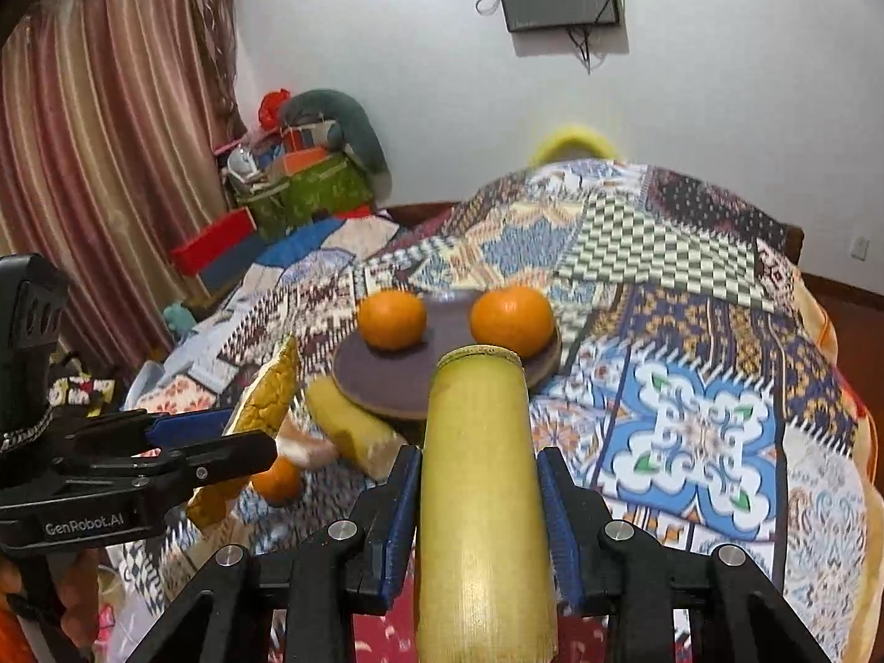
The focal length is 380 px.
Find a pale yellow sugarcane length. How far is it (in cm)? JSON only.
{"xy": [481, 512], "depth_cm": 9.1}
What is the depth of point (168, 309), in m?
1.33
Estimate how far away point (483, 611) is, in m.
0.07
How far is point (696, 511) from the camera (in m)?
0.19
